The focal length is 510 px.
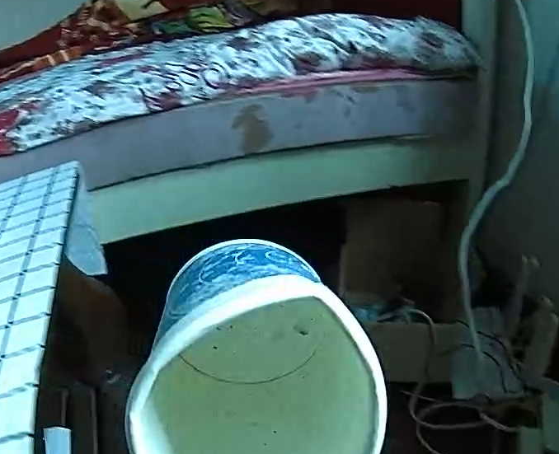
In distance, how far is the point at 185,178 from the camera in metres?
0.784

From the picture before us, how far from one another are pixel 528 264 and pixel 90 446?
0.785m

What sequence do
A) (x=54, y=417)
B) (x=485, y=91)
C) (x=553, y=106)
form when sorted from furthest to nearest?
(x=485, y=91) > (x=553, y=106) > (x=54, y=417)

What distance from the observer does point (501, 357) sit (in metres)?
0.778

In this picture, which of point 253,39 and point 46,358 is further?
point 253,39

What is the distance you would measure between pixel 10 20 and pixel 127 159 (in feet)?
5.117

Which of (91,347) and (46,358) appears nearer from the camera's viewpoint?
(46,358)

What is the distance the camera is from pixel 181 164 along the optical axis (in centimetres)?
77.1

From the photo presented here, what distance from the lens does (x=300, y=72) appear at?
31.27 inches

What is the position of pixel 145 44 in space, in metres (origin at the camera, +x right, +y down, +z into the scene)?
(-0.368, -0.547, 1.374)

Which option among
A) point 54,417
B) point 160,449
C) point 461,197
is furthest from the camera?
point 461,197

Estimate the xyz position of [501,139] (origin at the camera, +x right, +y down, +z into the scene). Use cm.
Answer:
(41.1, -18.3, 88.4)

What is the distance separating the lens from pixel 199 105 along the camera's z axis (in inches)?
29.09

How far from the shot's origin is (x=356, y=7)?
4.085 feet

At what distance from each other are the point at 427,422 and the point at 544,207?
427 millimetres

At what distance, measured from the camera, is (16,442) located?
8.36 inches

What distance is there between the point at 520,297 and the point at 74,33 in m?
1.465

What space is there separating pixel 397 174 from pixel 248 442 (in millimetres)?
843

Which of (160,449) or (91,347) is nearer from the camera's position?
(160,449)

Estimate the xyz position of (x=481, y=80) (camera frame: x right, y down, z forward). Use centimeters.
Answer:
(36.2, -28.5, 85.6)

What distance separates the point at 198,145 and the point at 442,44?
446 mm

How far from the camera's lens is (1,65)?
4.818 feet

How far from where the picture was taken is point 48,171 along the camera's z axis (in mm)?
630
